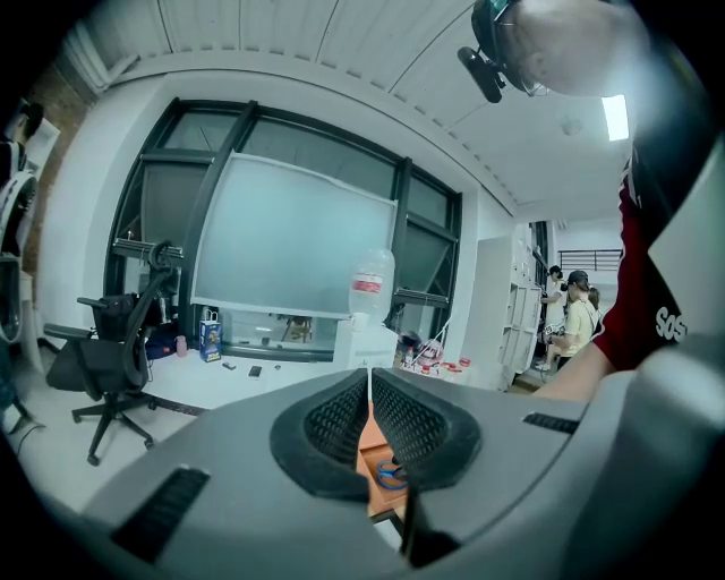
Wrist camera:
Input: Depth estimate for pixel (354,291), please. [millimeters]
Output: 1007 millimeters.
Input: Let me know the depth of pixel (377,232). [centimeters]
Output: 160.9 centimeters.
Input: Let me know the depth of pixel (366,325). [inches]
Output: 36.1 inches.
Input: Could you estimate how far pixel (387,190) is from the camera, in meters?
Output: 1.707 meters.
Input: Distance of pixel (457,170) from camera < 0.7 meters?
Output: No.
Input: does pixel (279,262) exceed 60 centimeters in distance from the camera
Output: Yes.
